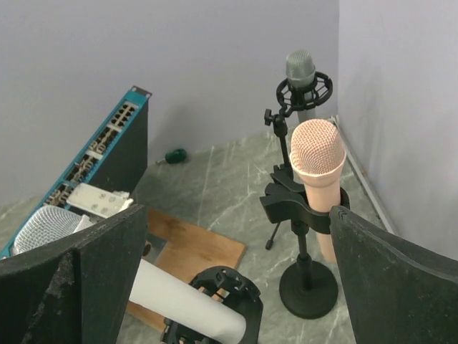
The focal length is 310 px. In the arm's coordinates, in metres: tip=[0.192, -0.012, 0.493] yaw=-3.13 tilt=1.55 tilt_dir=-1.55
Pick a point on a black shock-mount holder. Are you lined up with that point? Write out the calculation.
Black shock-mount holder: pixel (218, 279)
Where the gripper would land if lowered vertically: below the image
Gap right in the image ~ -0.063 m
Gap up in the image ~ 0.033 m
Image right, in the arm's axes = (cos(yaw), sin(yaw)) = (cos(-3.13), sin(-3.13)) = (-1.000, -0.012)
Image up, in the arm's axes = (-sin(yaw), cos(yaw)) = (0.012, -1.000)
Move = gap right * image right + gap up * image up = -0.063 * (-1.000, -0.012) + 0.033 * (0.012, -1.000) = (0.063, -0.032) m
Goal = tip + move = (0.192, -0.012) + (0.063, -0.032) = (0.255, -0.044) m
Distance to move = sqrt(0.063**2 + (-0.032)**2) = 0.071 m
Lined up (within 0.02 m)? 0.071 >= 0.02, so no
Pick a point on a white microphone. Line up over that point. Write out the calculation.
White microphone: pixel (317, 157)
Where the gripper would land if lowered vertically: below the image
Gap right in the image ~ 0.047 m
Gap up in the image ~ 0.093 m
Image right, in the arm's axes = (cos(yaw), sin(yaw)) = (cos(-3.13), sin(-3.13)) = (-1.000, -0.012)
Image up, in the arm's axes = (-sin(yaw), cos(yaw)) = (0.012, -1.000)
Move = gap right * image right + gap up * image up = 0.047 * (-1.000, -0.012) + 0.093 * (0.012, -1.000) = (-0.046, -0.094) m
Goal = tip + move = (0.192, -0.012) + (-0.046, -0.094) = (0.146, -0.106) m
Distance to move = sqrt((-0.046)**2 + (-0.094)**2) = 0.105 m
Already lined up (within 0.02 m)? 0.105 >= 0.02, so no
